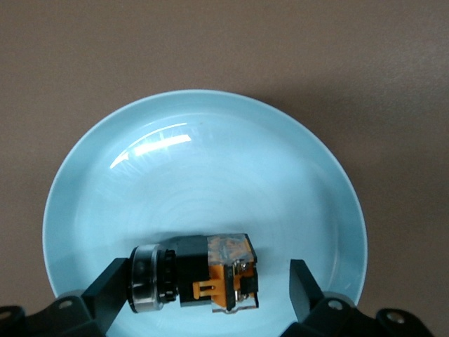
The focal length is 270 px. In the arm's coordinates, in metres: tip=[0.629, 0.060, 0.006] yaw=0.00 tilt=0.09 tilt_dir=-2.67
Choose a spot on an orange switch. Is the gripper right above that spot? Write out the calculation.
Orange switch: at (203, 274)
Going straight down, the gripper lands at: (209, 274)
Offset right in the picture ≈ 0.001 m
Offset up in the picture ≈ 0.013 m
Picture right, in the arm's axes = (cos(yaw), sin(yaw)) = (cos(0.00), sin(0.00)) = (1.000, 0.000)
Picture up, in the arm's axes = (-sin(yaw), cos(yaw)) = (0.000, 1.000)
Move = offset right × picture right + offset up × picture up = 0.001 × (1.000, 0.000) + 0.013 × (0.000, 1.000) = (0.001, 0.013) m
Target = tip + move = (0.629, 0.060) + (0.001, 0.013) = (0.630, 0.073) m
Distance to move = √(0.001² + 0.013²) = 0.013 m
Lined up (within 0.02 m)? 0.013 < 0.02, so yes
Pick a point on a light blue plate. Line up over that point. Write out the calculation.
Light blue plate: at (203, 161)
Going straight down, the gripper lands at: (209, 274)
Offset right in the picture ≈ -0.002 m
Offset up in the picture ≈ 0.068 m
Picture right, in the arm's axes = (cos(yaw), sin(yaw)) = (cos(0.00), sin(0.00)) = (1.000, 0.000)
Picture up, in the arm's axes = (-sin(yaw), cos(yaw)) = (0.000, 1.000)
Move = offset right × picture right + offset up × picture up = -0.002 × (1.000, 0.000) + 0.068 × (0.000, 1.000) = (-0.002, 0.068) m
Target = tip + move = (0.629, 0.060) + (-0.002, 0.068) = (0.627, 0.128) m
Distance to move = √((-0.002)² + 0.068²) = 0.068 m
Lined up already (within 0.02 m)? 0.068 ≥ 0.02, so no
